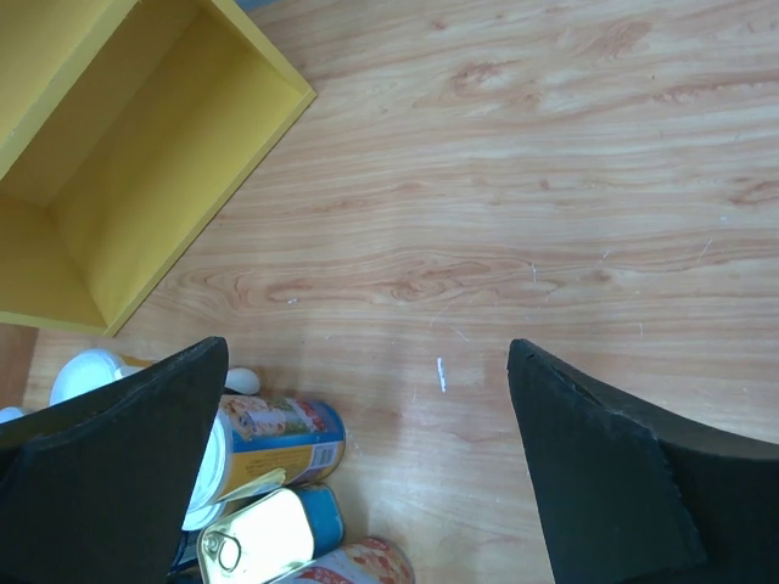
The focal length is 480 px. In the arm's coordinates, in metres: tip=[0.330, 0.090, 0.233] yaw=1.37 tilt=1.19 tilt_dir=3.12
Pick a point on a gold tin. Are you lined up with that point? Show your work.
Gold tin: at (262, 535)
Spot straight below the gripper: (496, 394)
Offset right in the picture ≈ -0.164 m
Offset up in the picture ≈ -0.098 m
Picture right, in the arm's axes = (cos(yaw), sin(yaw)) = (cos(1.37), sin(1.37)) = (0.199, 0.980)
Picture up, in the arm's axes = (-sin(yaw), cos(yaw)) = (-0.980, 0.199)
Move = offset right × picture right + offset up × picture up = -0.164 × (0.199, 0.980) + (-0.098) × (-0.980, 0.199) = (0.063, -0.180) m
Target = tip + move = (0.330, 0.090) + (0.063, -0.180) = (0.393, -0.090) m
Distance to move = √(0.063² + (-0.180)²) = 0.191 m
Lined up (within 0.02 m)? 0.191 ≥ 0.02, so no
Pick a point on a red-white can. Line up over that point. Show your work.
Red-white can: at (359, 566)
Spot straight below the gripper: (496, 394)
Offset right in the picture ≈ -0.084 m
Offset up in the picture ≈ -0.108 m
Picture right, in the arm's axes = (cos(yaw), sin(yaw)) = (cos(1.37), sin(1.37)) = (0.199, 0.980)
Picture up, in the arm's axes = (-sin(yaw), cos(yaw)) = (-0.980, 0.199)
Move = offset right × picture right + offset up × picture up = -0.084 × (0.199, 0.980) + (-0.108) × (-0.980, 0.199) = (0.089, -0.104) m
Target = tip + move = (0.330, 0.090) + (0.089, -0.104) = (0.419, -0.014) m
Distance to move = √(0.089² + (-0.104)²) = 0.137 m
Lined up before moving (within 0.02 m)? 0.137 ≥ 0.02, so no
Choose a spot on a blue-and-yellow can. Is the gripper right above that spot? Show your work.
Blue-and-yellow can: at (274, 439)
Spot straight below the gripper: (496, 394)
Offset right in the picture ≈ -0.123 m
Offset up in the picture ≈ -0.030 m
Picture right, in the arm's axes = (cos(yaw), sin(yaw)) = (cos(1.37), sin(1.37)) = (0.199, 0.980)
Picture up, in the arm's axes = (-sin(yaw), cos(yaw)) = (-0.980, 0.199)
Move = offset right × picture right + offset up × picture up = -0.123 × (0.199, 0.980) + (-0.030) × (-0.980, 0.199) = (0.005, -0.127) m
Target = tip + move = (0.330, 0.090) + (0.005, -0.127) = (0.335, -0.037) m
Distance to move = √(0.005² + (-0.127)²) = 0.127 m
Lined up (within 0.02 m)? 0.127 ≥ 0.02, so no
